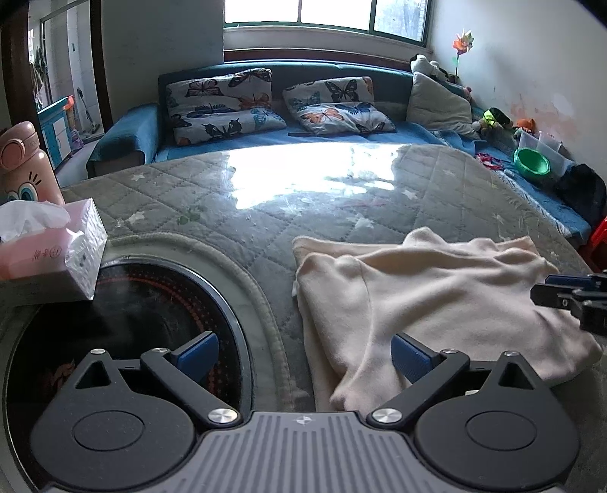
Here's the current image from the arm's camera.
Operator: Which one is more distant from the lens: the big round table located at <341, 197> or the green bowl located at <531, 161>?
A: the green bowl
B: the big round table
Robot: A
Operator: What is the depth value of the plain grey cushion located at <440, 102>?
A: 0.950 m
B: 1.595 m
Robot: B
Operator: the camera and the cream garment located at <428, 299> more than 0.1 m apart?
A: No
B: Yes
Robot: B
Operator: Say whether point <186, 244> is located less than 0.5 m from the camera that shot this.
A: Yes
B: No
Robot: A
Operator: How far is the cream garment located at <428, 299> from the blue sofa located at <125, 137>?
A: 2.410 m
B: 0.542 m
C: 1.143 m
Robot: C
